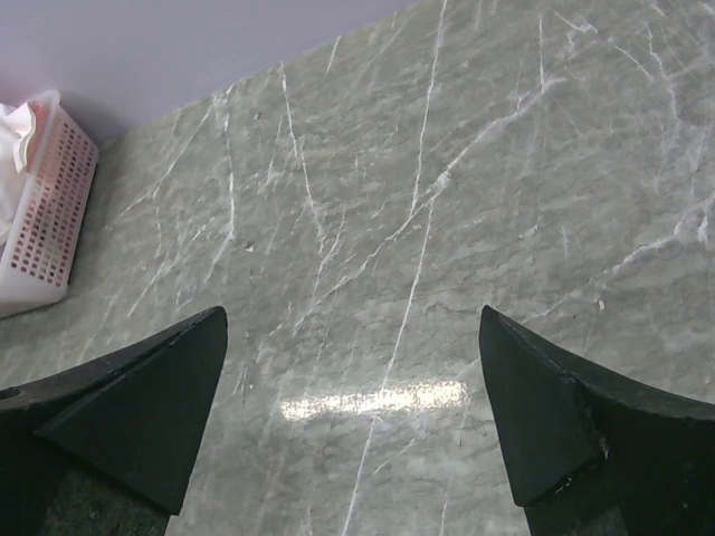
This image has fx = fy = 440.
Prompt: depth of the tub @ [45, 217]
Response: Depth: 606 millimeters.

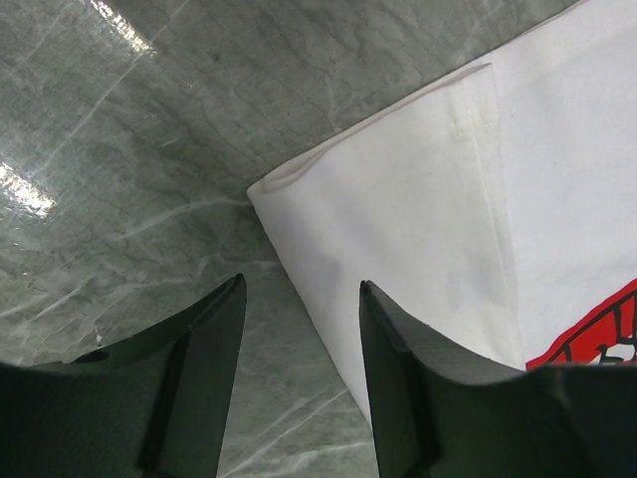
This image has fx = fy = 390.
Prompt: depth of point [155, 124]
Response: Depth: 142 millimeters.

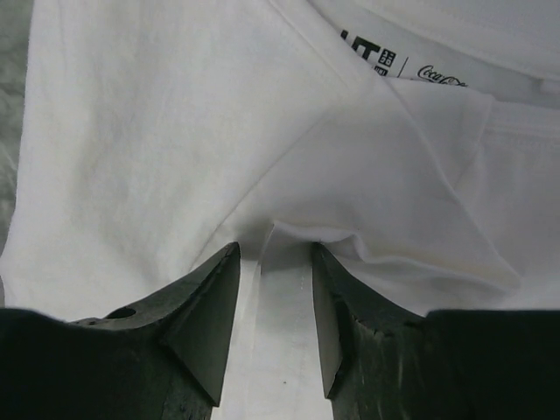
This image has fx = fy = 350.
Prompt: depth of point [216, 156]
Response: Depth: 144 millimeters.

